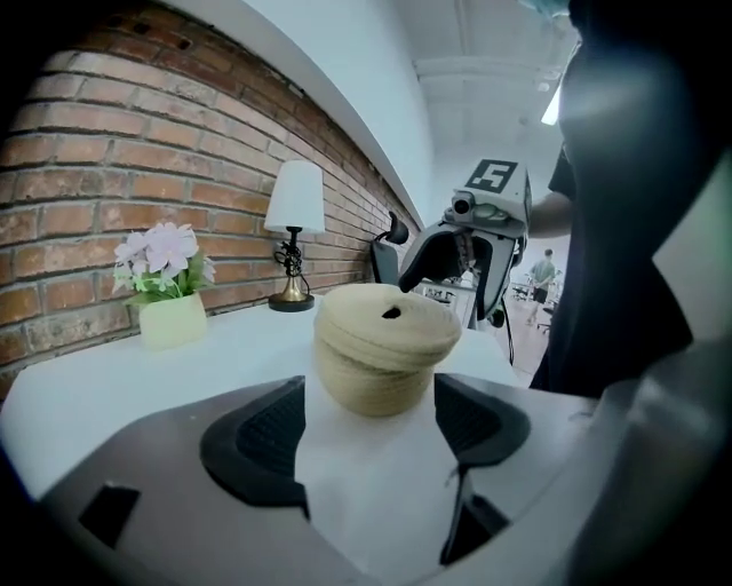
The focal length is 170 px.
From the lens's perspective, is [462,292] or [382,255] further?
[462,292]

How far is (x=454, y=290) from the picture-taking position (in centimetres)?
150.2

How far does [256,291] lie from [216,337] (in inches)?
8.36

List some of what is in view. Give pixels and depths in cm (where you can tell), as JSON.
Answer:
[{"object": "box", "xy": [376, 372], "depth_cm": 13.9}, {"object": "small dark loop handle", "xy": [394, 311]}]

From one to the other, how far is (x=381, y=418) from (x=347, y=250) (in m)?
0.79

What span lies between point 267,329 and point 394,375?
0.30 meters

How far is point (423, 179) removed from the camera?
5.792 ft

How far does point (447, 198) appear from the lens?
8.682 ft

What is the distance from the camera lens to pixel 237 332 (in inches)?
11.33

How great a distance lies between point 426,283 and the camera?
5.269 feet

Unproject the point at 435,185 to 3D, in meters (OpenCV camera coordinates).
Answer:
(1.186, -1.884, 2.673)

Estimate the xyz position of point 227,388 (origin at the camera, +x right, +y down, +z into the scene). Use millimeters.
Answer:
(-174, 119, 161)

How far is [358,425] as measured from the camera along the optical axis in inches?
5.99

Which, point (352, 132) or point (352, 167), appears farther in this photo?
point (352, 167)

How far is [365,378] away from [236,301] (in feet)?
1.40

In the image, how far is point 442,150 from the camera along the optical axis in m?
2.45

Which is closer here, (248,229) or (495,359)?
(495,359)

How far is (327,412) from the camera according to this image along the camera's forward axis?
6.42 inches
